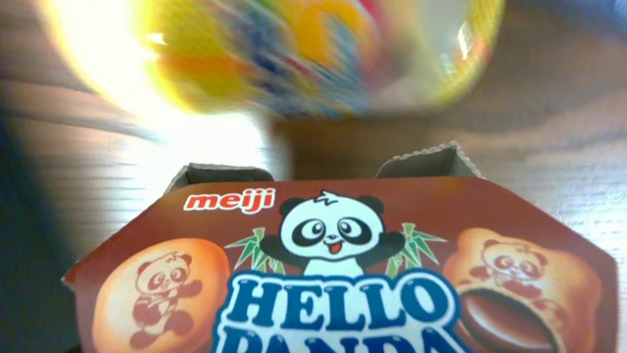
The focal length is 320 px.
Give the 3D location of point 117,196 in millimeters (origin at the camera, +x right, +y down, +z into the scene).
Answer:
(-86, 10, 140)

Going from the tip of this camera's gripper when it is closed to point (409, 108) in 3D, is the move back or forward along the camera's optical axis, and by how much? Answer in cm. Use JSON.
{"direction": "forward", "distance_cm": 3.5}

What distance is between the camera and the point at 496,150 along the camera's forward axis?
140 millimetres

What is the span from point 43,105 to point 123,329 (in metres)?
0.11

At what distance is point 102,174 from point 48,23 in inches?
2.30

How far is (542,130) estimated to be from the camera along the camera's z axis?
0.450 ft

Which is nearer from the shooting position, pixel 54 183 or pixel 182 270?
pixel 182 270

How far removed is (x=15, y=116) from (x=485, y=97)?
0.610 feet

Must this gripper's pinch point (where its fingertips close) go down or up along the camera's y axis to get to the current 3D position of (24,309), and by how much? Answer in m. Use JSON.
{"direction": "down", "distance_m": 0.023}

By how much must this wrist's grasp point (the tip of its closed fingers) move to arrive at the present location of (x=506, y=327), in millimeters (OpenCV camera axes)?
(37, -6, -36)

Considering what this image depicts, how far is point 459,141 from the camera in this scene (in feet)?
0.45

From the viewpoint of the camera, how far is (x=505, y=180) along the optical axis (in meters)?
0.15

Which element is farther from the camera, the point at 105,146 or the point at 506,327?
the point at 105,146

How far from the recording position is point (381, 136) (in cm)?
13.4

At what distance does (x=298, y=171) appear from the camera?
13.9 centimetres

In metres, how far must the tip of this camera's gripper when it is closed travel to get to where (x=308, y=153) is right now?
0.06

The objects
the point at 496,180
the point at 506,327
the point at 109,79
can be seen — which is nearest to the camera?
the point at 506,327

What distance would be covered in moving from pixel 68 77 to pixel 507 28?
0.17 metres

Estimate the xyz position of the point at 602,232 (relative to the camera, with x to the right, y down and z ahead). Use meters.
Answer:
(0.153, 0.030, 0.165)

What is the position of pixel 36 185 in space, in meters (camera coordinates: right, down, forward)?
(-0.118, 0.005, 0.136)

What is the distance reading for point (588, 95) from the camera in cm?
13.1

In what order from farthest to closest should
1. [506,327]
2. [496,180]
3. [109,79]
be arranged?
[496,180], [109,79], [506,327]

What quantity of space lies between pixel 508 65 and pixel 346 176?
78mm

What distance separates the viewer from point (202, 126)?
0.13 m

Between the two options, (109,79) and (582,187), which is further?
(582,187)

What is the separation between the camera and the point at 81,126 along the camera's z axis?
4.92 inches

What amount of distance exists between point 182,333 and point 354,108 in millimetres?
98
